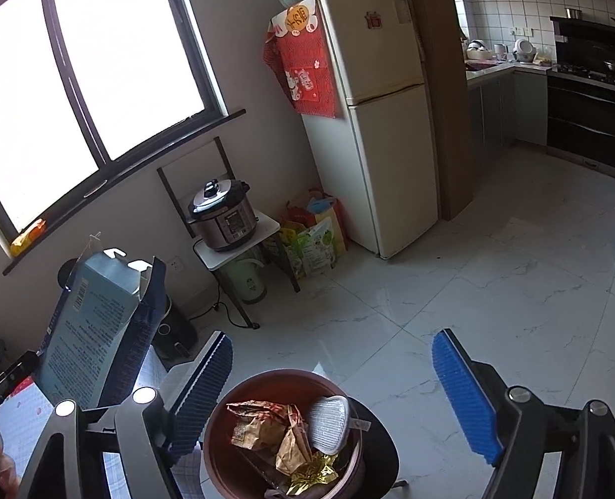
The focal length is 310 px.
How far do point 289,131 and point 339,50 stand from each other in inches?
27.73

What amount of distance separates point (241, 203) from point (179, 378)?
1239mm

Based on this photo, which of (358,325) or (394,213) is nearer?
(358,325)

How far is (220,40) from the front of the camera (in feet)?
4.08

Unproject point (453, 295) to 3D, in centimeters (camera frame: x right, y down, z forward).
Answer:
(67.9, 21.5, 131.2)

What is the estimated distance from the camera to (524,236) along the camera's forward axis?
4.685 ft

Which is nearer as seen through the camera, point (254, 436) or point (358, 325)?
point (254, 436)

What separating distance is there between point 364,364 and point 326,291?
49.4cm

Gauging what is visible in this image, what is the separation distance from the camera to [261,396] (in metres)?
0.49

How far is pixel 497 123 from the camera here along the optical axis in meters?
1.99

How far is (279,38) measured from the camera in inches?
48.64

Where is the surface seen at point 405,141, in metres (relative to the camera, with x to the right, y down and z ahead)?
(0.456, -0.513, 1.335)

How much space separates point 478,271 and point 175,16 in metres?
2.09

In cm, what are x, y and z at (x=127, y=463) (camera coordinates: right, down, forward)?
(-4.4, 5.1, 5.0)

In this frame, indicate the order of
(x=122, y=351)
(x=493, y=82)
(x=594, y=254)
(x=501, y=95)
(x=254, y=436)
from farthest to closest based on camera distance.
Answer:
(x=501, y=95) > (x=493, y=82) > (x=594, y=254) > (x=254, y=436) > (x=122, y=351)

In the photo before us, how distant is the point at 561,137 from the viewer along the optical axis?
1797 millimetres

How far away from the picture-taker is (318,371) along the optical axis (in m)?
1.23

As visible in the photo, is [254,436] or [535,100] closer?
[254,436]

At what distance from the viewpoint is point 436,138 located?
1451mm

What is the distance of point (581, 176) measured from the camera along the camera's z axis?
1650mm

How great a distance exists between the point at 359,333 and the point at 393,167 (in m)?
0.78

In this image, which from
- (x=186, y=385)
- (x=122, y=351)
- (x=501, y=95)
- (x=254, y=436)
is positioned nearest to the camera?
(x=186, y=385)

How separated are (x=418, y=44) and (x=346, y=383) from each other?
1552 millimetres
